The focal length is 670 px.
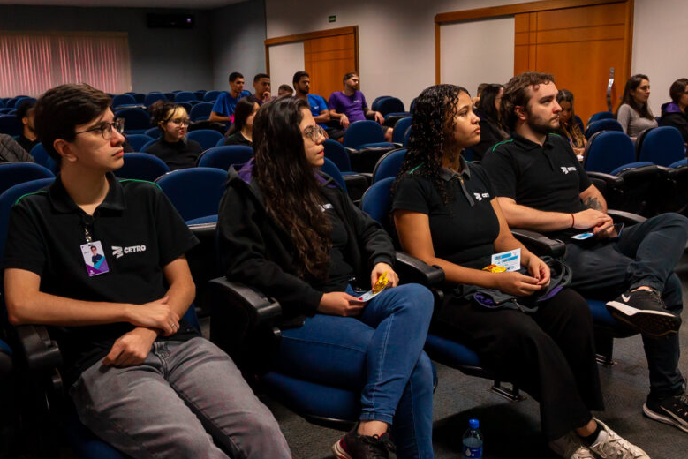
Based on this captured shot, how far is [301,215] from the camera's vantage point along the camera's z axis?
84.3 inches

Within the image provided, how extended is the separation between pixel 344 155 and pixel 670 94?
3.28 metres

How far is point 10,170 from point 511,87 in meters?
2.45

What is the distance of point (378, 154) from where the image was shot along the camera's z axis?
654 centimetres

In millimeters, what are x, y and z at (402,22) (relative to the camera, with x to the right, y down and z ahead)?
(1037, -3693, 11996)

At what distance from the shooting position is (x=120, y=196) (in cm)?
190

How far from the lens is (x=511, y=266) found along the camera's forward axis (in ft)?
7.82

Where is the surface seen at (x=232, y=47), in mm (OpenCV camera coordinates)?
(-3063, -5015, 18421)

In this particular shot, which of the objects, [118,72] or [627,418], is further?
[118,72]

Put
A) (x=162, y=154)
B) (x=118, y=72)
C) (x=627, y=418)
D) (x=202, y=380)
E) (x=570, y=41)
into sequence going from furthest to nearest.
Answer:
1. (x=118, y=72)
2. (x=570, y=41)
3. (x=162, y=154)
4. (x=627, y=418)
5. (x=202, y=380)

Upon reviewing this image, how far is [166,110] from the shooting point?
4726 mm

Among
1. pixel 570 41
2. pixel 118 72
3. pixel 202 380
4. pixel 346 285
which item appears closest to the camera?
pixel 202 380

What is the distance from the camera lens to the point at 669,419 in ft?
8.44

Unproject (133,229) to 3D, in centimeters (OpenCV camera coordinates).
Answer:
(-60, 0, 189)

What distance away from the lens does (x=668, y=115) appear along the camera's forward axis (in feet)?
20.4

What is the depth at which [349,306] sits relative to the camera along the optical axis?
2055 millimetres

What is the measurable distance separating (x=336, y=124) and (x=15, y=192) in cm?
640

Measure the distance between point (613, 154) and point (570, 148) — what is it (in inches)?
72.7

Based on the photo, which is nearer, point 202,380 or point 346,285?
point 202,380

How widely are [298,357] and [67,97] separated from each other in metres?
0.97

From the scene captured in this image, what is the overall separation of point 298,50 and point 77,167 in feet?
45.7

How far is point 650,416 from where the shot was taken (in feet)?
8.61

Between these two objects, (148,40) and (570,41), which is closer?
(570,41)
